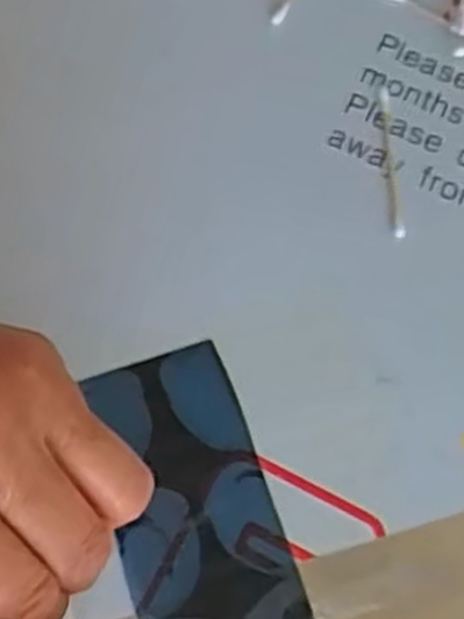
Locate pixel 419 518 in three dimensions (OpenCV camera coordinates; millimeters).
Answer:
(69, 78, 355)

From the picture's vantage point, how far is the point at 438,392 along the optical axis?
0.37m

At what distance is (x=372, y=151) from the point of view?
408 millimetres

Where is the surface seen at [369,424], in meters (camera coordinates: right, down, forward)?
(0.052, 0.044, 0.364)

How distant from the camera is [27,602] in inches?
8.68

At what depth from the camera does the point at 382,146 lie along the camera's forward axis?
16.11 inches

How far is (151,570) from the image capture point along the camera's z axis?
0.33 meters

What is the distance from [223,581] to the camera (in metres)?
0.34

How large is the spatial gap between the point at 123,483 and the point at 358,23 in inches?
10.65

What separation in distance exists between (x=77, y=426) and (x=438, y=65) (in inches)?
10.61

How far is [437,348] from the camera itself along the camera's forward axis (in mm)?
377

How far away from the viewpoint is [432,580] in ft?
1.14

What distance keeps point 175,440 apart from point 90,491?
0.376 ft

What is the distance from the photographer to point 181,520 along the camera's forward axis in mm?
341

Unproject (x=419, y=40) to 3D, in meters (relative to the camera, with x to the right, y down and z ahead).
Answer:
(0.084, -0.122, 0.427)

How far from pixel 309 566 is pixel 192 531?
0.144 ft
